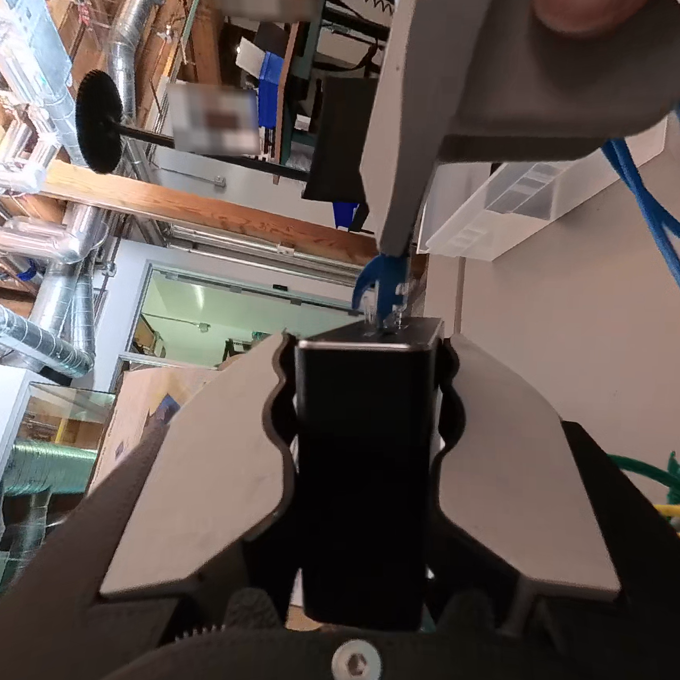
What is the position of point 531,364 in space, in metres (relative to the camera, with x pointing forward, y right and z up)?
(0.423, 0.198, -0.026)

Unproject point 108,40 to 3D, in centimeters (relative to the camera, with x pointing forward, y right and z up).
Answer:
(395.0, -191.2, 249.0)

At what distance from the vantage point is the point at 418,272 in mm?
3511

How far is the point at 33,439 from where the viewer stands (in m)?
3.89

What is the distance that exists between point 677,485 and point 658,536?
200 millimetres

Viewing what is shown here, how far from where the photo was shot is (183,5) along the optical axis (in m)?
5.32

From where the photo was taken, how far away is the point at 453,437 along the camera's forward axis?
0.315 ft

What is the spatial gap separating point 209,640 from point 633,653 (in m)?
0.05

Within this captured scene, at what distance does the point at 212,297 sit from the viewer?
4.82m

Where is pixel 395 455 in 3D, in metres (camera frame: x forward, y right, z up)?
(0.082, 0.011, -0.023)

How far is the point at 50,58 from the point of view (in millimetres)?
2820

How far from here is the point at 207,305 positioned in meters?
5.06

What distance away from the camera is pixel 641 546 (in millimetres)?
61

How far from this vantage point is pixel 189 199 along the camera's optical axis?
3.21 metres

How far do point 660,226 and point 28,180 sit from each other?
3369 mm
